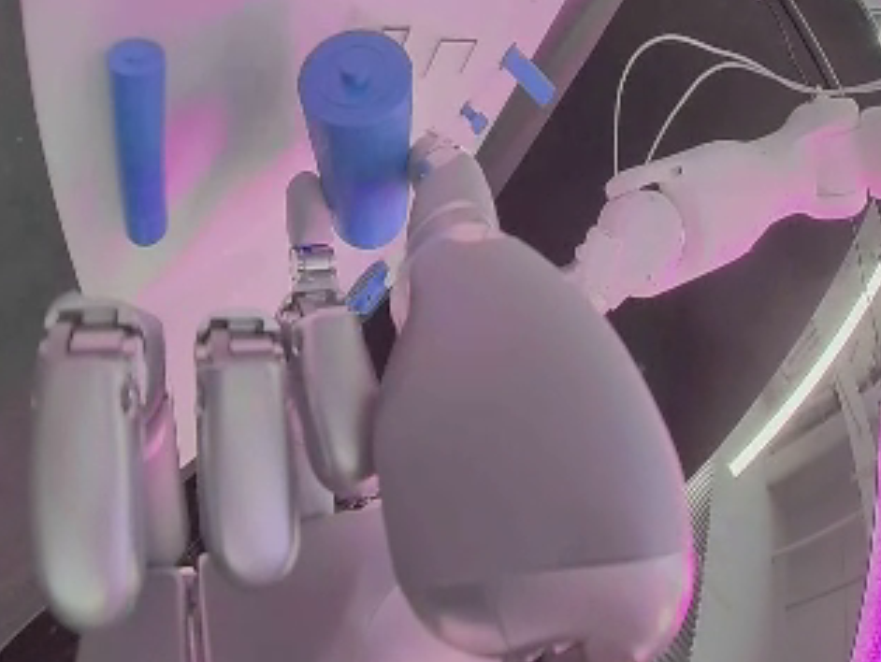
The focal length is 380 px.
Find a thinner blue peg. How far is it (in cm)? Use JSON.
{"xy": [138, 136], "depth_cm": 7.9}
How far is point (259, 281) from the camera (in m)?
0.214
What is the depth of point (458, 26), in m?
0.196
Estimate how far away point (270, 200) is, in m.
0.172
